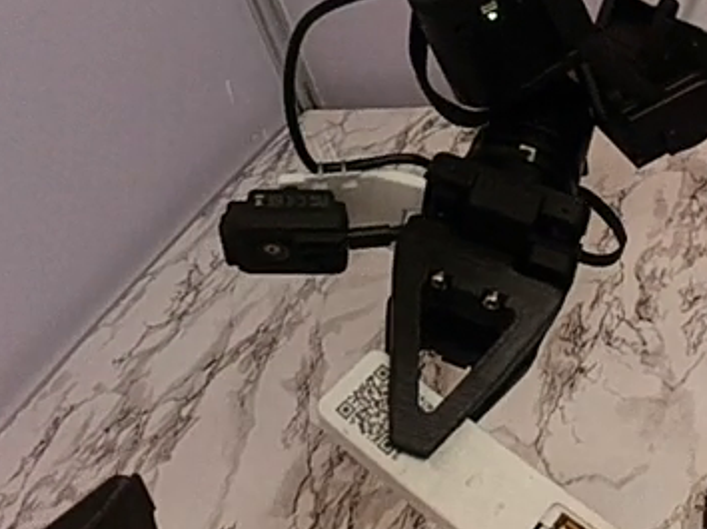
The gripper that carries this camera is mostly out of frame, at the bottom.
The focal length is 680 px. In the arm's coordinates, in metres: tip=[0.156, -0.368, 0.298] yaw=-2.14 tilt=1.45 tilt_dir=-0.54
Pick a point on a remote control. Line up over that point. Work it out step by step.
Remote control: pixel (474, 478)
Where the gripper would land: below the image
Error right in the image ≈ -0.014 m
Error up in the image ≈ 0.078 m
Image right, in the arm's axes = (cos(yaw), sin(yaw)) = (cos(-2.14), sin(-2.14)) = (-0.539, -0.842)
Image up, in the arm's axes = (-sin(yaw), cos(yaw)) = (0.842, -0.539)
Move = error right × image right + error up × image up = -0.014 × (-0.539, -0.842) + 0.078 × (0.842, -0.539) = (0.073, -0.030) m
New position = tip + move = (0.156, -0.368) + (0.073, -0.030) = (0.229, -0.398) m
Length of the move = √(0.073² + (-0.030)²) = 0.079 m
Lined up before the move (within 0.02 m)? 0.079 ≥ 0.02, so no
